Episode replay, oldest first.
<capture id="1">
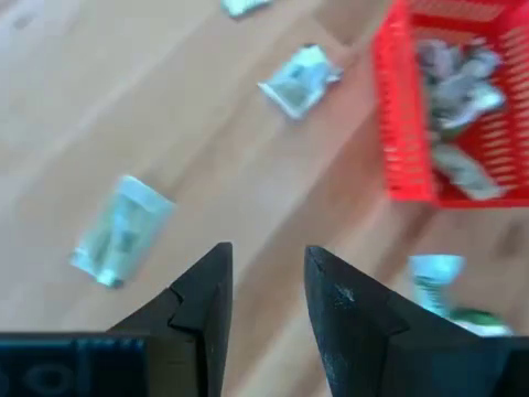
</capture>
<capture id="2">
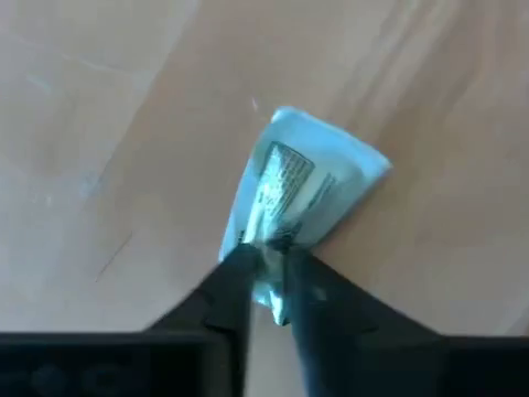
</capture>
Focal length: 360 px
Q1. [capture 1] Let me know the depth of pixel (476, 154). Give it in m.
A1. 0.296

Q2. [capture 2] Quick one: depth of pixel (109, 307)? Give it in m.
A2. 0.103

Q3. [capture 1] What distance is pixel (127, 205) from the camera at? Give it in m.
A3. 0.214

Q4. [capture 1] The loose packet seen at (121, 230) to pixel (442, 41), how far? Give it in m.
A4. 0.272

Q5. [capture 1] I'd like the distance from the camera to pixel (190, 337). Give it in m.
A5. 0.062

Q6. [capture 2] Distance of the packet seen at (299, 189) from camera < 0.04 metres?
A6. no

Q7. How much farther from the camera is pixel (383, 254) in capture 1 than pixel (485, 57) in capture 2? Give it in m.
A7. 0.160

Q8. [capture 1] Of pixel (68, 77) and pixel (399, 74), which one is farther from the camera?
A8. pixel (399, 74)

